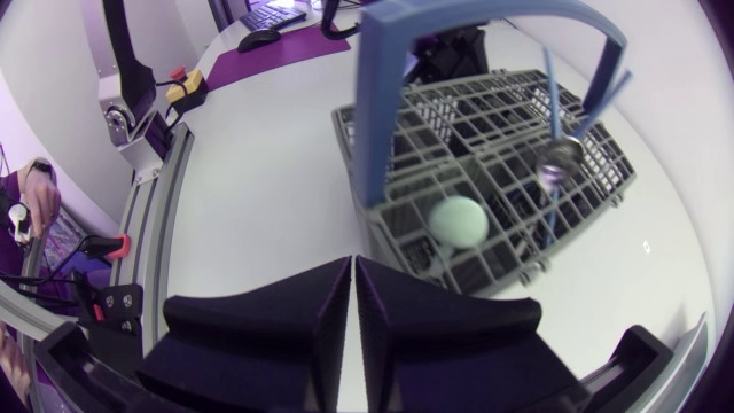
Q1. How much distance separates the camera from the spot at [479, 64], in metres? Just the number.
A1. 0.206

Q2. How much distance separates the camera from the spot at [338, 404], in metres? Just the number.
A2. 0.162

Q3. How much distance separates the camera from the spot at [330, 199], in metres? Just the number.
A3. 0.281

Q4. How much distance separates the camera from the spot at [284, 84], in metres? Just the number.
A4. 0.439

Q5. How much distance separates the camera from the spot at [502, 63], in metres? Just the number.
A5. 0.438

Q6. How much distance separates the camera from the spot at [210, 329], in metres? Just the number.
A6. 0.036

